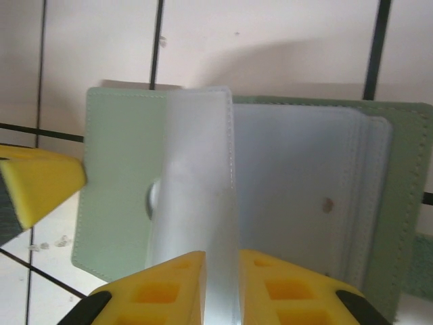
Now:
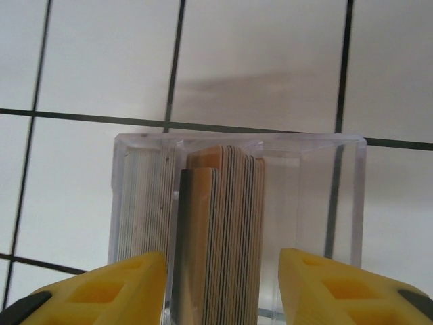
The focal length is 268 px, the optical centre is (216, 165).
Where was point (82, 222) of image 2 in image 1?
out of view
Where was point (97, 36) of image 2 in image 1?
out of view
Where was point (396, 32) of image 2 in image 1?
out of view
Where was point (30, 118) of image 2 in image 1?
out of view
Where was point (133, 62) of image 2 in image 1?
out of view
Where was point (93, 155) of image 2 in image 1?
out of view
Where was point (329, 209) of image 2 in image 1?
out of view
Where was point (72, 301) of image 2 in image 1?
on the gripper
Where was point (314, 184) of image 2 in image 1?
out of view
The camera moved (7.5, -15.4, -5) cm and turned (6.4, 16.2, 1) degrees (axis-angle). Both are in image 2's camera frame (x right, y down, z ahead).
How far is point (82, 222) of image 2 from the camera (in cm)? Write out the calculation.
Same point in image 1: out of view, so can't triangulate
Depth by eye: about 17.2 cm
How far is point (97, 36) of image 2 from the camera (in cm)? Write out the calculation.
Same point in image 1: out of view, so can't triangulate
Depth by eye: about 17.8 cm
